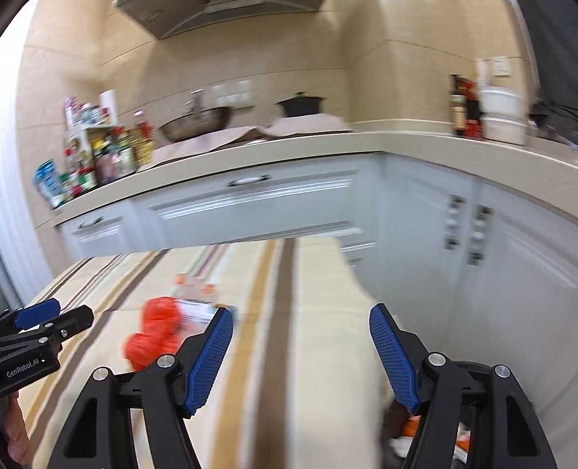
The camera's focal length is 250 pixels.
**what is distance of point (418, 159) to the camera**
About 0.522 metres from the camera.

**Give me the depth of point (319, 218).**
Close to 0.766 metres.

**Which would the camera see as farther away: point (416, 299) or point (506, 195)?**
Point (416, 299) lies farther out.

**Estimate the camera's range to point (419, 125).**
I'd say 0.726 metres.

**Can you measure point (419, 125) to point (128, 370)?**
The distance is about 0.991 metres.

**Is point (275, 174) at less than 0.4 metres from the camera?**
No

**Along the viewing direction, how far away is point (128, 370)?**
0.202 metres.

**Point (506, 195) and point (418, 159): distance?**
Roughly 0.273 metres in a straight line.

